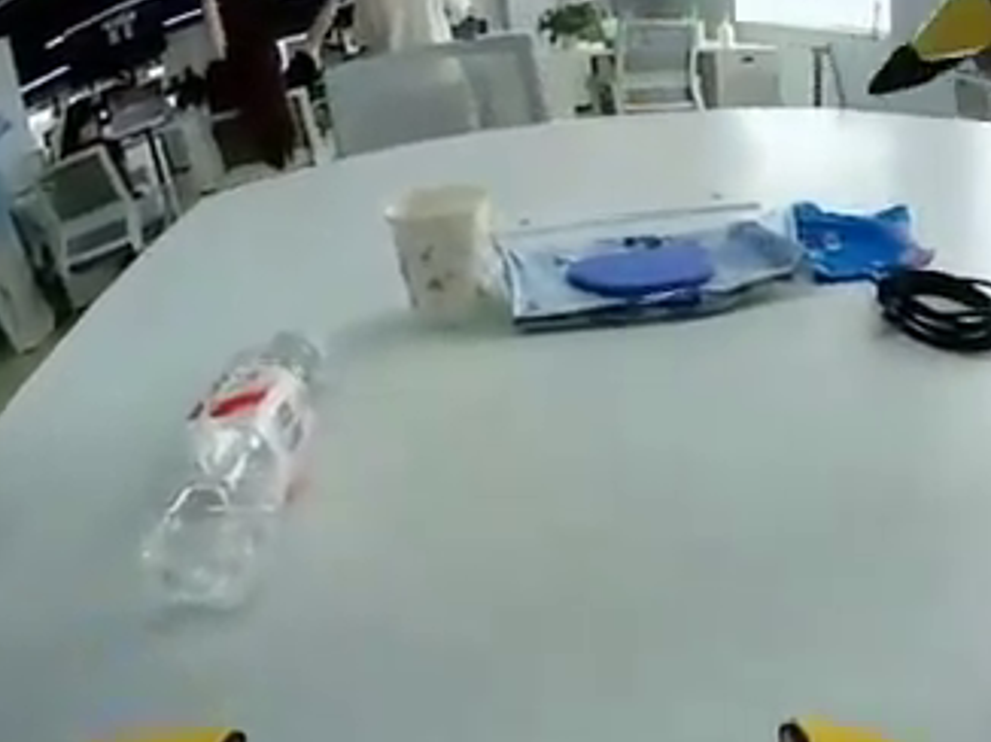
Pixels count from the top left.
Scanning the image from right to left, is the blue disc seen at [639, 269] passed before the paper cup seen at [439, 247]?
Answer: Yes.
When shrinking the frame from the left edge only, which survives the crop longest, the blue disc seen at [639, 269] or the paper cup seen at [439, 247]?
Answer: The blue disc.
